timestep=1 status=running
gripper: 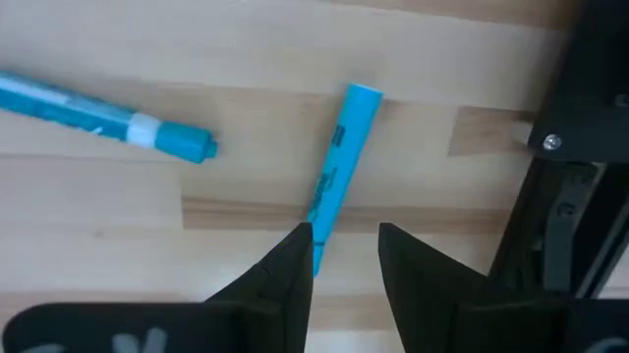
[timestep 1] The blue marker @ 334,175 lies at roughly 6.5 inches from the camera.
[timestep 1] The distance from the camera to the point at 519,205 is 7.5 inches.
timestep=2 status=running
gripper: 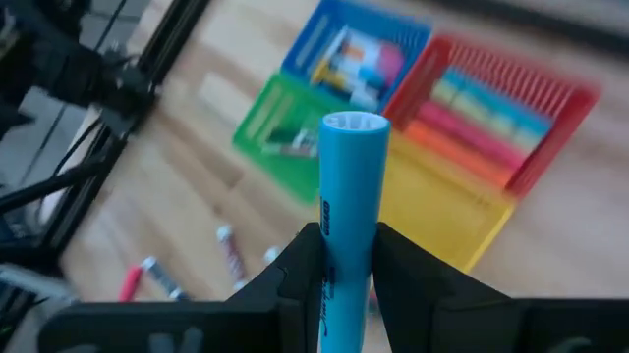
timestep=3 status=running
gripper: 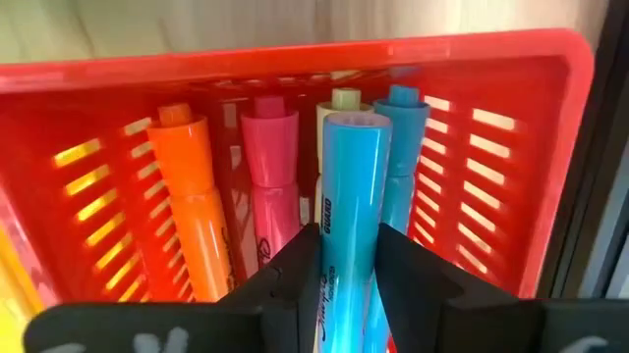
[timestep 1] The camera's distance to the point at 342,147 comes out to 6.4 inches.
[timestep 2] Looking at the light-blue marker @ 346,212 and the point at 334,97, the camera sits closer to the light-blue marker @ 346,212.
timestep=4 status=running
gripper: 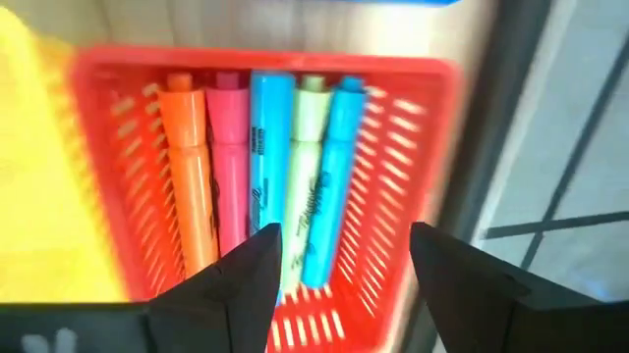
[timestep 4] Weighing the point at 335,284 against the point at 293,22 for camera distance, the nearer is the point at 293,22.
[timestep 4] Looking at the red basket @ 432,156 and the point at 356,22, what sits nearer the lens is the red basket @ 432,156.
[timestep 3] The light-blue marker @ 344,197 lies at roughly 3.0 inches from the camera.
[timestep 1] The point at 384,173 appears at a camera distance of 7.4 inches.
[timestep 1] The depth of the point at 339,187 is 6.6 inches.
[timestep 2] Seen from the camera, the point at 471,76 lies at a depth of 13.0 inches.
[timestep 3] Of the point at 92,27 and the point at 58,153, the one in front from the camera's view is the point at 58,153.
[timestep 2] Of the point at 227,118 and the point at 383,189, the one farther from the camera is the point at 227,118.
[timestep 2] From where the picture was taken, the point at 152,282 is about 20.3 inches away.
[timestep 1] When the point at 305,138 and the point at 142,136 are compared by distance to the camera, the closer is the point at 142,136.
